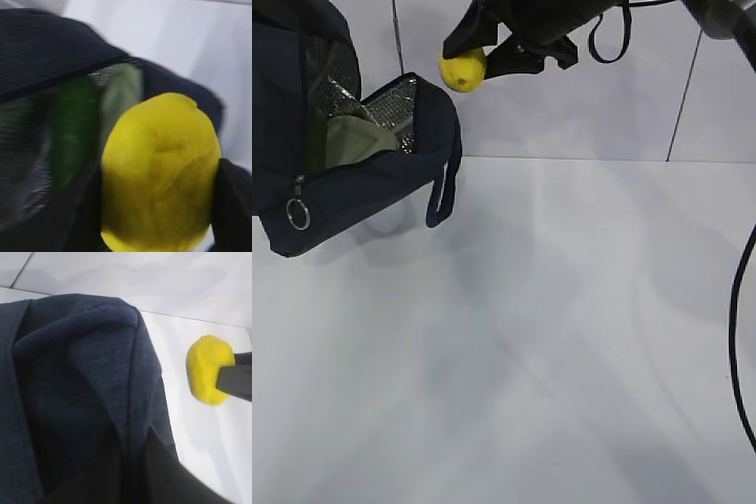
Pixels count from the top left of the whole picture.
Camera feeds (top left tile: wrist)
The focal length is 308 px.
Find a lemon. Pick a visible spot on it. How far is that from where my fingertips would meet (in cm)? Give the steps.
Where the fingertips would meet: pixel (156, 179), depth ≈ 12.1 cm
Lemon: pixel (159, 177), depth ≈ 10.4 cm
Ahead = object depth − fingertip depth = 10.4 − 12.1 = -1.7 cm
Right of the fingertips ≈ 0.1 cm
Down from the fingertips ≈ -0.4 cm
Distance = √(ahead² + right² + down²) = √((-1.7)² + 0.1² + (-0.4)²) = 1.7 cm
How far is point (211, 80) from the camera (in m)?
0.392
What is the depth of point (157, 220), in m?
0.105
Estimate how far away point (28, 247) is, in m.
0.066
